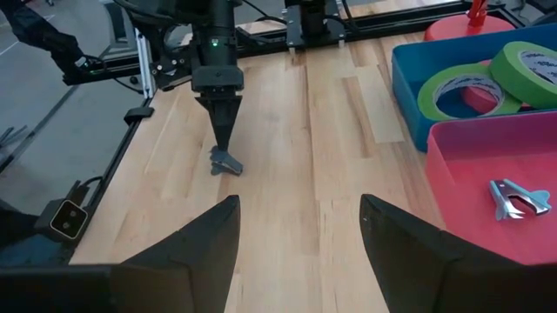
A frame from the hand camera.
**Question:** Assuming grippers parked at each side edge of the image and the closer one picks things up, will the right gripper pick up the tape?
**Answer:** Yes.

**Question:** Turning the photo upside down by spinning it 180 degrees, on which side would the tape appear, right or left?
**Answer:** Left.

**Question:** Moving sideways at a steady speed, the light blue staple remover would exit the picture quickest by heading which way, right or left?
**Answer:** Right.

